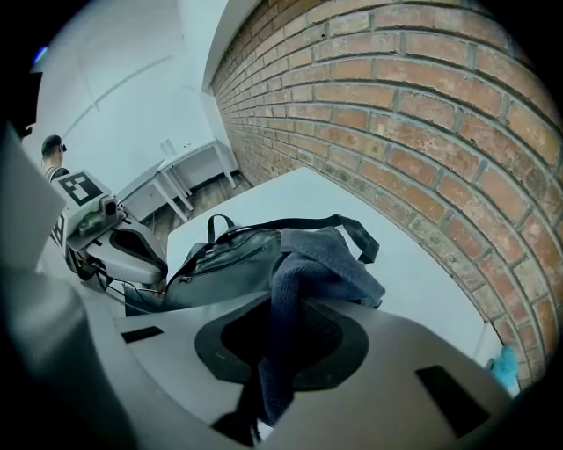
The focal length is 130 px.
I'd like to know which is nearer the camera: the cloth near [303, 273] or the point at [204, 112].

cloth near [303, 273]

Using depth, how far is the cloth near [303, 273] from the backpack near [224, 264]? Answer in metres. Number only.

0.182

Can you tell me whether the point at [336, 149] or the backpack near [224, 264] is closer to the camera?

backpack near [224, 264]

How much more distant from the viewpoint is the point at [202, 156] than the point at [185, 148]? Answer in metres. Number only.

0.256

For this image, determine the depth of the point at [241, 125]. Answer in metres. Number only.

0.967

What is the distance between the camera and the point at [285, 269]? Answer in metres. Number only.

0.097

How much distance separates the camera from the point at [202, 112]? Answer in metres. Number only.

1.374

